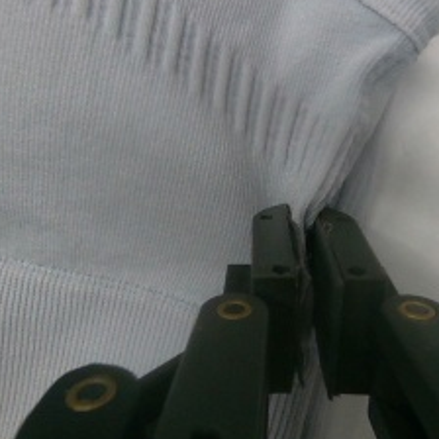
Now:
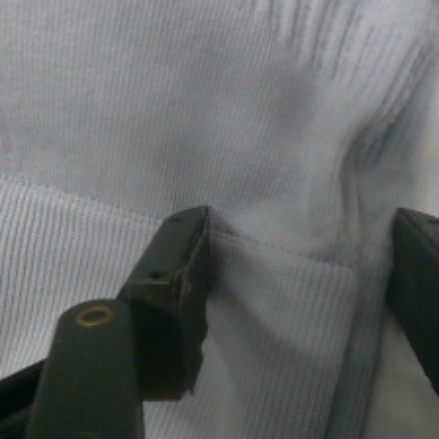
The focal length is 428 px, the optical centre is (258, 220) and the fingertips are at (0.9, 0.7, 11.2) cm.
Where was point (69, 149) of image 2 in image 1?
[45, 227]
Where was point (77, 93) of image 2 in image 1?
[53, 179]
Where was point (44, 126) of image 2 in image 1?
[21, 208]
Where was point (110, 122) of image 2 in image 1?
[84, 202]
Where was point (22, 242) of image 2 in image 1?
out of view
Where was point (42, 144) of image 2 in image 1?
[19, 223]
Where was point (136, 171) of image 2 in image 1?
[108, 243]
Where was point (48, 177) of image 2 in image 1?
[23, 252]
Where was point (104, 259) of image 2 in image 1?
[77, 326]
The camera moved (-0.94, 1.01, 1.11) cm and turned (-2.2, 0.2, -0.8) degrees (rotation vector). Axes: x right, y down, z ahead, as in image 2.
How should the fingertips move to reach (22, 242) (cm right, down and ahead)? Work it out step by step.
Match in image 1: out of view, so can't triangulate
Depth ≈ 10.1 cm
Right of the camera = (x − centre x) × depth / focal length = (22 − 258) × 10.1 / 428 = -5.6 cm
Down from the camera = (y − centre y) × depth / focal length = (242 − 220) × 10.1 / 428 = 0.5 cm
From the fingertips = (right, down, depth) − fingertips = (-5.6, 0.5, 10.1) − (0.9, 0.7, 11.2) = (-6.5, -0.2, -1.1) cm
Between the fingers? no
